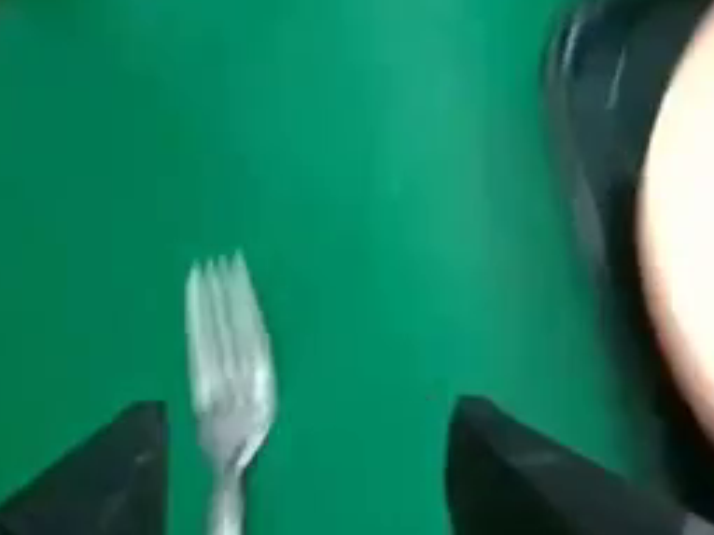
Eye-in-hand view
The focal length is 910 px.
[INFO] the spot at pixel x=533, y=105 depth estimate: 35 centimetres
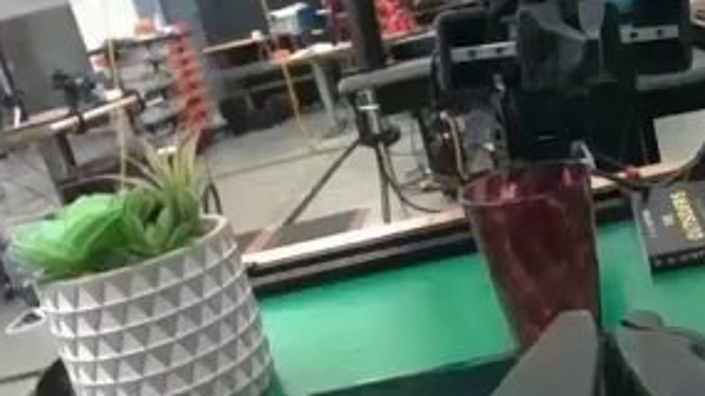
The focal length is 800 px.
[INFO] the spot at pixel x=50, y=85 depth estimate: 593 centimetres
